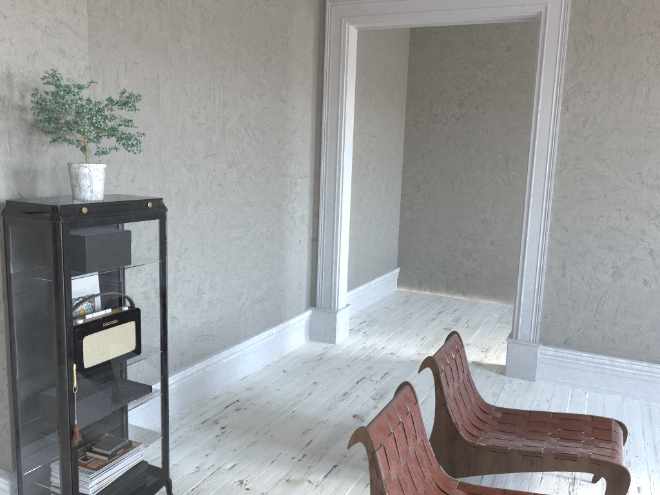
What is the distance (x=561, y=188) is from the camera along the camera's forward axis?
426 centimetres

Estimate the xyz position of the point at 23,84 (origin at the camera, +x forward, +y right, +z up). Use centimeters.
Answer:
(230, -134, 66)

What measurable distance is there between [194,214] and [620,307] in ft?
10.2

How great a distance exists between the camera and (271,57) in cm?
427

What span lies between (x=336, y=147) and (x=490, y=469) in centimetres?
301

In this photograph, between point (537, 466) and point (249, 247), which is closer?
point (537, 466)

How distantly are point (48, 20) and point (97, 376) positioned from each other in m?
1.48

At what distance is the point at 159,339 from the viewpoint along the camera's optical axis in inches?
101

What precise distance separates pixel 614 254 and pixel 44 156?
145 inches

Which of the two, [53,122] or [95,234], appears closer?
[95,234]

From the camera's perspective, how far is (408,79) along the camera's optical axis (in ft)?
23.0

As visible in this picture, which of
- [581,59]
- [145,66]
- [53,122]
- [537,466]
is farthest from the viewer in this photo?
[581,59]

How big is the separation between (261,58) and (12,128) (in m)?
2.18

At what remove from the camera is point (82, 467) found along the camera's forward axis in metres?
2.24

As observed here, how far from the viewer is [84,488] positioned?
2.26 metres

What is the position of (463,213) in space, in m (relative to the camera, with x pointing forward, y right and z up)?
(6.95, 1.33, 0.42)

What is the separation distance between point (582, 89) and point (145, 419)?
356 centimetres

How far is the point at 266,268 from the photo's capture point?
14.8 feet

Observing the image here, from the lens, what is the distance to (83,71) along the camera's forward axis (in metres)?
2.55

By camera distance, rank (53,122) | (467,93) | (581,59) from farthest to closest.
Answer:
(467,93) > (581,59) > (53,122)

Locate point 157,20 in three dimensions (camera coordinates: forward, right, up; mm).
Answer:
(3192, -1102, 1267)

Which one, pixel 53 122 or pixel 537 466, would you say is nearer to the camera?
pixel 53 122

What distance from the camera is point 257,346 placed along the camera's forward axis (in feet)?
14.6
